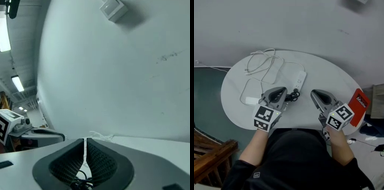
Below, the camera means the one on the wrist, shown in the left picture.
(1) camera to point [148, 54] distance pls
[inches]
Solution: The z-distance from the camera to point [148, 54] is 9.8 in.
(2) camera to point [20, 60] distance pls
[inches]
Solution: The z-distance from the camera to point [20, 60] is 56.3 in.
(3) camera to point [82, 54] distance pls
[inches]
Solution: The z-distance from the camera to point [82, 54] is 18.9 in.
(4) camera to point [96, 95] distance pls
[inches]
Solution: The z-distance from the camera to point [96, 95] is 20.1 in.
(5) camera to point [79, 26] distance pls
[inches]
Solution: The z-distance from the camera to point [79, 26] is 16.1 in.
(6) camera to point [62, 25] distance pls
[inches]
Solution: The z-distance from the camera to point [62, 25] is 20.1 in.
